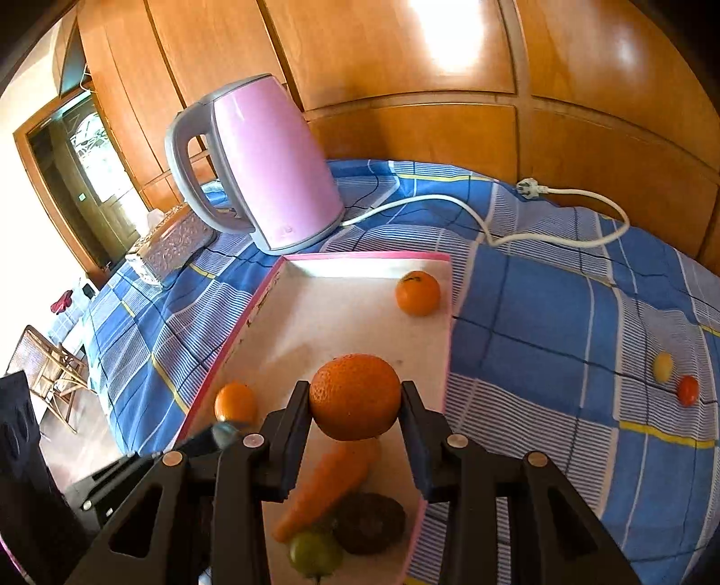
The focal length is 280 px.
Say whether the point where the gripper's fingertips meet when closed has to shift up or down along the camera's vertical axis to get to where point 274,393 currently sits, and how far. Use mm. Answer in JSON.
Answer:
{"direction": "down", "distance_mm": 31}

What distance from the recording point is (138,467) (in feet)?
0.357

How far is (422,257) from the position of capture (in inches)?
10.00

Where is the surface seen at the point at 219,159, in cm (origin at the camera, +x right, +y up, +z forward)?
(-15.8, 18.2, 26.2)

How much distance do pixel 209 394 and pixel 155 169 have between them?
1099mm

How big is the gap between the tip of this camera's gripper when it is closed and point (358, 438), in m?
0.031

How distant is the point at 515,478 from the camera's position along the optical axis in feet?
0.202

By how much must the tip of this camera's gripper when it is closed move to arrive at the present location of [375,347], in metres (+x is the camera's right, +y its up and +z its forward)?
(0.018, 0.008, 0.100)

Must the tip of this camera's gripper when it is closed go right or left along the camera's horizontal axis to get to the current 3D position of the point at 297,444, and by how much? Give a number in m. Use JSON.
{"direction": "left", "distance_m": 0.020}

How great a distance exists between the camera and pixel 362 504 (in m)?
0.132

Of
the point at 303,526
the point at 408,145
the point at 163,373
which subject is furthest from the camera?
the point at 408,145

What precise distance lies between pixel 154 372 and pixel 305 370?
8.24 inches

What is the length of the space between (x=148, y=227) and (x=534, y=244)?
624 mm

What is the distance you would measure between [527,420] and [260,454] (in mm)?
181

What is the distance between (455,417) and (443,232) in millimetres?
194

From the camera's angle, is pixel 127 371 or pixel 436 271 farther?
pixel 127 371

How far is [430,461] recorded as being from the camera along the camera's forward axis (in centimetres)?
7.0

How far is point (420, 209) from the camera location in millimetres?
345

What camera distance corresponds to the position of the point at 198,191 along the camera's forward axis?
25.5 cm

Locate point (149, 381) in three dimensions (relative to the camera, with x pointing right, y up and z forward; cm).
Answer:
(-24.9, -8.2, 26.3)

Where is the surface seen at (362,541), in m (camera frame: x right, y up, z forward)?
(0.005, -0.127, 0.116)

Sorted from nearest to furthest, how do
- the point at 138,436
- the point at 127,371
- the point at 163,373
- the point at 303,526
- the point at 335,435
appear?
the point at 335,435
the point at 303,526
the point at 138,436
the point at 163,373
the point at 127,371

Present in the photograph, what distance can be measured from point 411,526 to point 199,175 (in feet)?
3.162

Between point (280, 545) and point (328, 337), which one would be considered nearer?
point (280, 545)

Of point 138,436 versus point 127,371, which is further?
point 127,371

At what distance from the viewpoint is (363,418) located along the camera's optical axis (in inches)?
3.82

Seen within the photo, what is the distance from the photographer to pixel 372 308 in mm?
259
